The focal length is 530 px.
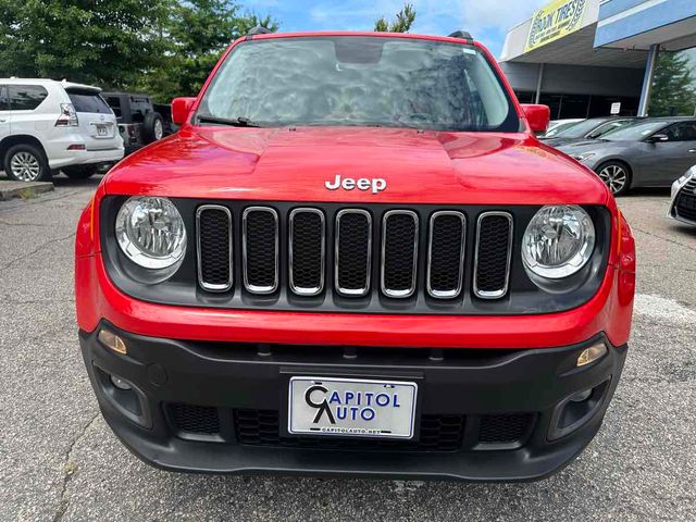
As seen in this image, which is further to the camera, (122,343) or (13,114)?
(13,114)

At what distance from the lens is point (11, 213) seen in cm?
721

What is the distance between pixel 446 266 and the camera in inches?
59.5

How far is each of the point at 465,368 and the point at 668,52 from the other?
66.0 feet

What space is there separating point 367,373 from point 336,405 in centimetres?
13

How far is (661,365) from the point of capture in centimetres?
304

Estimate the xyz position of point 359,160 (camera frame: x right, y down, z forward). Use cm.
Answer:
(3, -30, 158)

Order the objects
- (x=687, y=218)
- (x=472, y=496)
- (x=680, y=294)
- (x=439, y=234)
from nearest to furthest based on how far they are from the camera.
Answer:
1. (x=439, y=234)
2. (x=472, y=496)
3. (x=680, y=294)
4. (x=687, y=218)

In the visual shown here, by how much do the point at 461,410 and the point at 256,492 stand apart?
904 mm

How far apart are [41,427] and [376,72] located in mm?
2247

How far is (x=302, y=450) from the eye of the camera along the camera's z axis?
5.16ft

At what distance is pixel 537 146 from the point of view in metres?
2.09

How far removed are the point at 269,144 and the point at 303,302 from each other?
65cm

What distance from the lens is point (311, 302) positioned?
1502 mm

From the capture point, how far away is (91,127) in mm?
9586

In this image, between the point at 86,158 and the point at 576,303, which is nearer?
the point at 576,303

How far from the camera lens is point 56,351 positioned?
9.92ft

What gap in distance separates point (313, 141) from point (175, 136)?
29.4 inches

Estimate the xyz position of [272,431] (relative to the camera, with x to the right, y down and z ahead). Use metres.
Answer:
(-0.23, 0.51, 1.58)

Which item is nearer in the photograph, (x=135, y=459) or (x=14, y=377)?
(x=135, y=459)

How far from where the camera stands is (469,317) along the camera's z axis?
1473 millimetres

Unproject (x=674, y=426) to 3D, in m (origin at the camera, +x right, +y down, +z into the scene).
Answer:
(1.50, 0.76, 2.43)

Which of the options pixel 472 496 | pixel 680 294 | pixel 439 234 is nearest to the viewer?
pixel 439 234
